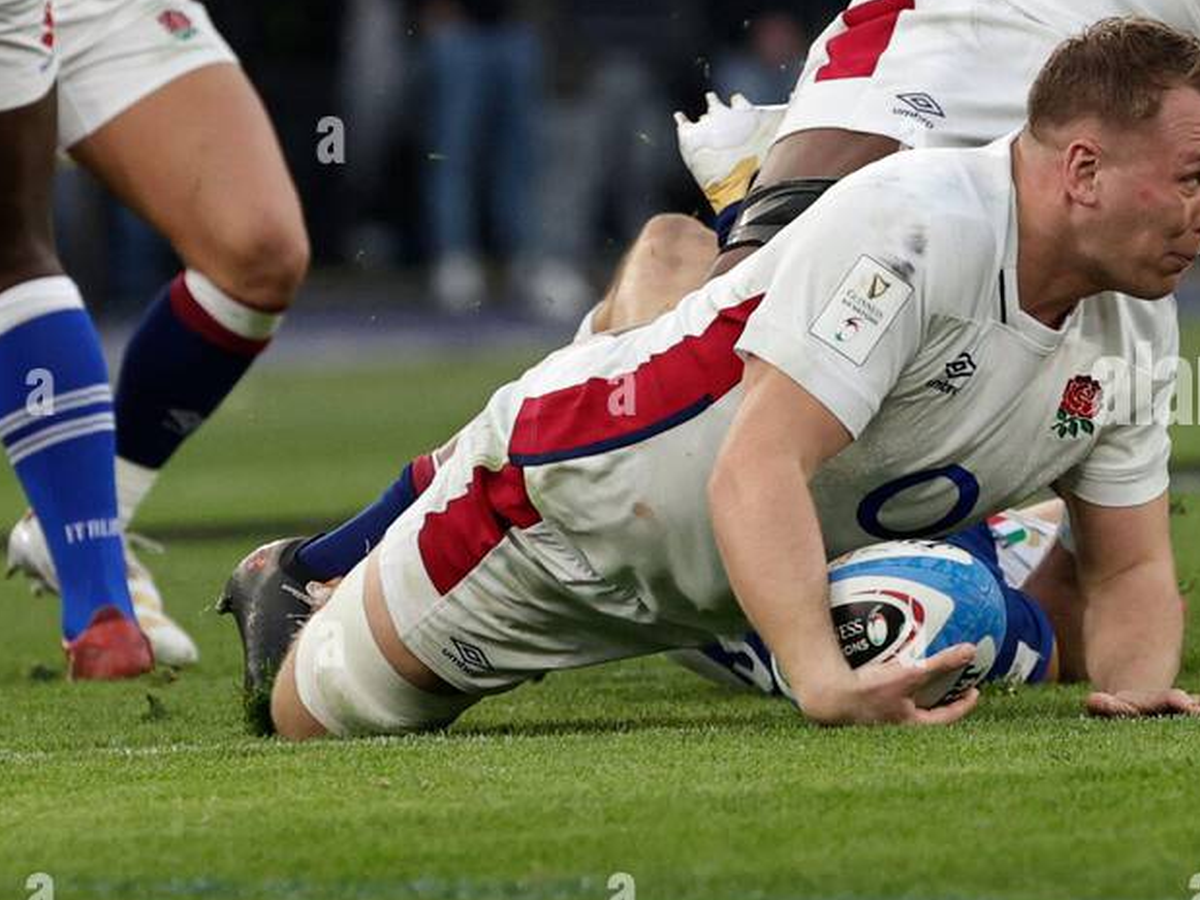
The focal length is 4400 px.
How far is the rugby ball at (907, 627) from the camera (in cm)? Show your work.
Opposite edges: (830, 618), (1009, 618)
Real span ≈ 24.3 cm
Apparent span = 1009 − 830 = 179 px
Distance from the camera = focal length × real span / apparent span = 4400 × 24.3 / 179 = 597.3 cm
